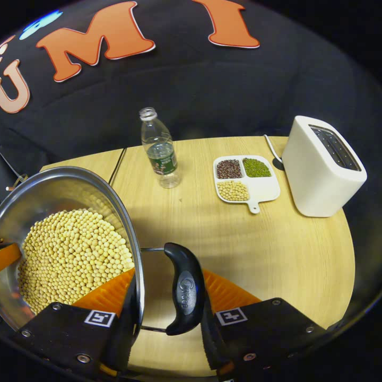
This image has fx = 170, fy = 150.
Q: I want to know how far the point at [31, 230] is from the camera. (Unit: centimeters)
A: 18.0
